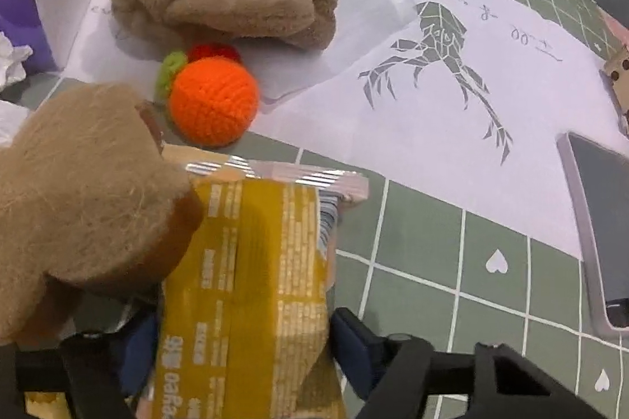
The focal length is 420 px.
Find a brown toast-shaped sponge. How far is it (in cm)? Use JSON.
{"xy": [81, 204], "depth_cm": 12.6}
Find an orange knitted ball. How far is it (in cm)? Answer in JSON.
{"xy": [212, 103], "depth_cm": 17.4}
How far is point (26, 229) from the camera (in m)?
0.124
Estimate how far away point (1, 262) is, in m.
0.121
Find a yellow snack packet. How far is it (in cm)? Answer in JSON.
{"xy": [243, 348], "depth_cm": 12.6}
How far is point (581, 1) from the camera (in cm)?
37.6
